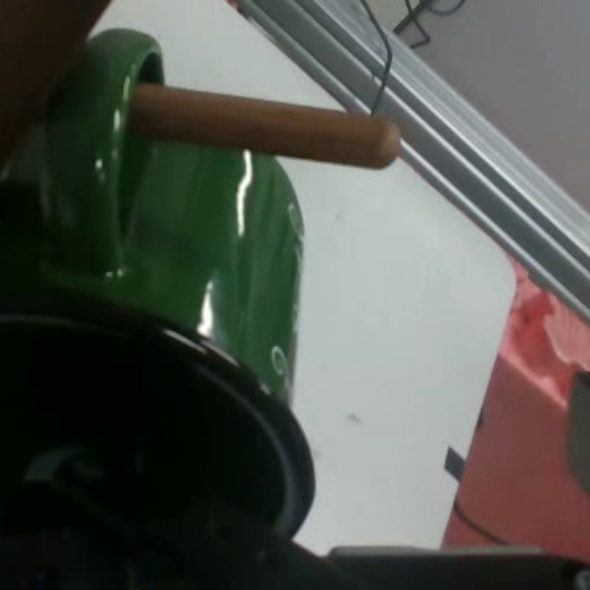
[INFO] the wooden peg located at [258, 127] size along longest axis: 0.045 m
